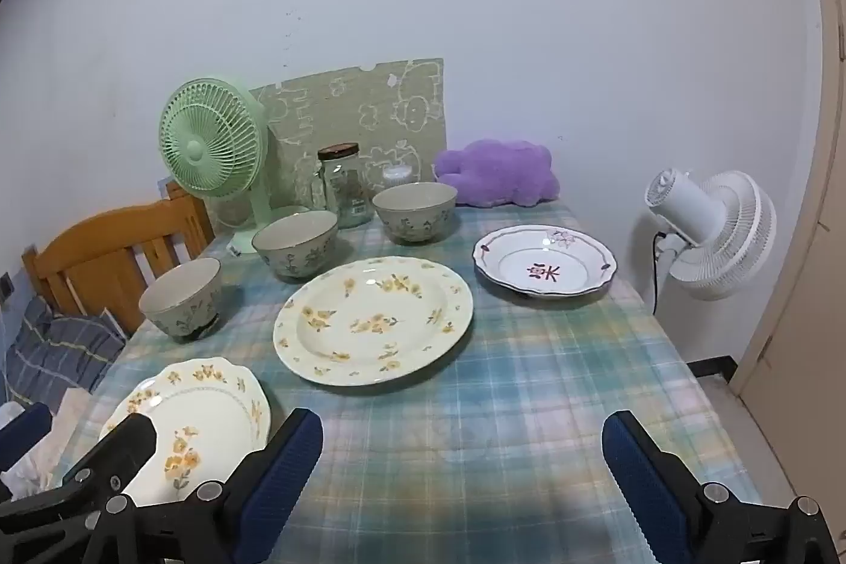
Dragging a cursor across the photo from the left edge to the right edge, which would it pass first, the purple plush toy or the white fan?
The purple plush toy.
If the gripper drifted off the white fan and ended up over the purple plush toy, which way did it drift, left or right?
Left.
